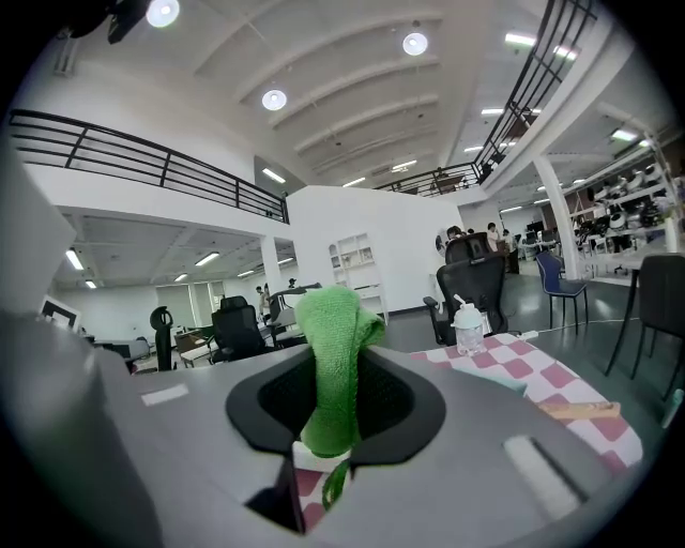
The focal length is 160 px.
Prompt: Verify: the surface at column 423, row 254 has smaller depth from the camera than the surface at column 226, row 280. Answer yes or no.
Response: Yes.

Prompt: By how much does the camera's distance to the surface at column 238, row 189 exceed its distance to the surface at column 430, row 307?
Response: 170 centimeters.

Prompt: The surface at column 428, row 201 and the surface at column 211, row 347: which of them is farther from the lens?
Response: The surface at column 428, row 201.

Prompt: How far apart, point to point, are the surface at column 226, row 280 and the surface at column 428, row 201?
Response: 759 centimeters.

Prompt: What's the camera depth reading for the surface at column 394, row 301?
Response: 329 centimeters.

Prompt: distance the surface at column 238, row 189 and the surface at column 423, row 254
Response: 412 centimeters.

